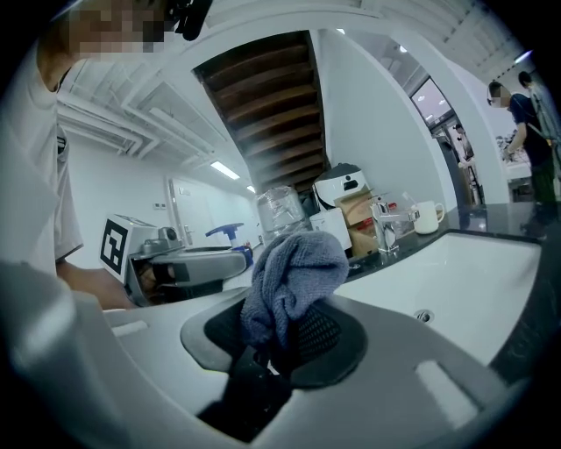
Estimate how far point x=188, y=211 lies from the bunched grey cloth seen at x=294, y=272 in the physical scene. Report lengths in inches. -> 100.9 inches
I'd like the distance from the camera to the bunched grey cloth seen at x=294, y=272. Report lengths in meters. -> 0.072 meters
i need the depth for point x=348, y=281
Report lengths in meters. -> 0.297 meters
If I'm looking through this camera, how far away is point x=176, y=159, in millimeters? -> 1984 millimeters
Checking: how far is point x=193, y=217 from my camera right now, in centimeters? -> 215.8 centimeters
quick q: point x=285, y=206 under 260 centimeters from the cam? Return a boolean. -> true
